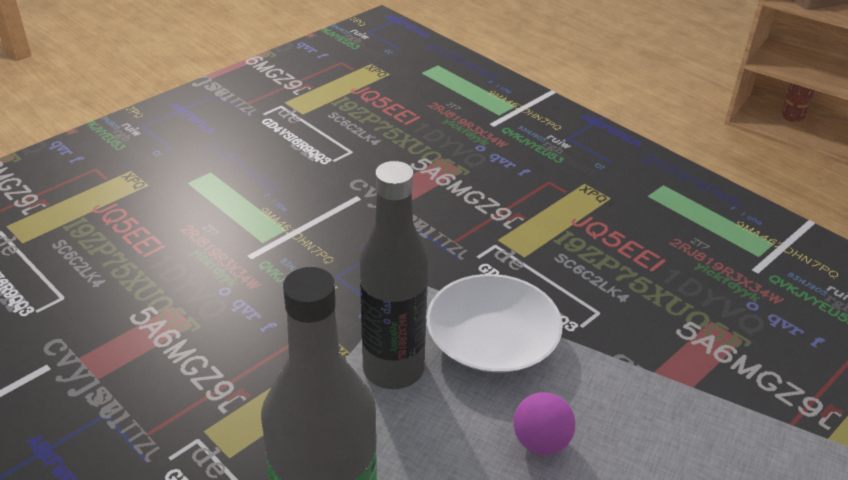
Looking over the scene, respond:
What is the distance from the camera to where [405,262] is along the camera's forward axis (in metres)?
0.768

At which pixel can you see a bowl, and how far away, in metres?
(494, 323), 0.925 metres

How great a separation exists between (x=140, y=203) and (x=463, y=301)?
40.9 cm

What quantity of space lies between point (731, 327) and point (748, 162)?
58.02 inches

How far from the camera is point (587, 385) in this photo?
871mm

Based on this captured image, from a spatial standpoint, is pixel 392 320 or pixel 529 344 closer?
pixel 392 320

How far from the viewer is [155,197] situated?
3.537 feet

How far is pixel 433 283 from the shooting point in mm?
977

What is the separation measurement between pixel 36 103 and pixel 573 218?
184.1 centimetres

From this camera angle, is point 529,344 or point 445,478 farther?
point 529,344

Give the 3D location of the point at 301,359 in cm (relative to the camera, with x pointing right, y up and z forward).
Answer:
(-7.4, -7.2, 55.4)

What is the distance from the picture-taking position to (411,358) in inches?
33.14

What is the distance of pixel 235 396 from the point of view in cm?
85.2

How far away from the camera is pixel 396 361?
83.7cm

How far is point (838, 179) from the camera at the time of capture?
7.376ft

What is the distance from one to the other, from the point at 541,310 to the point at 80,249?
507 mm

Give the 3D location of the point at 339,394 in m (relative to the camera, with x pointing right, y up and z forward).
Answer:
(-0.053, -0.097, 0.572)

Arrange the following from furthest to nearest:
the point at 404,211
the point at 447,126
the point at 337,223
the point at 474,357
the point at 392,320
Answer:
the point at 447,126 > the point at 337,223 > the point at 474,357 > the point at 392,320 > the point at 404,211
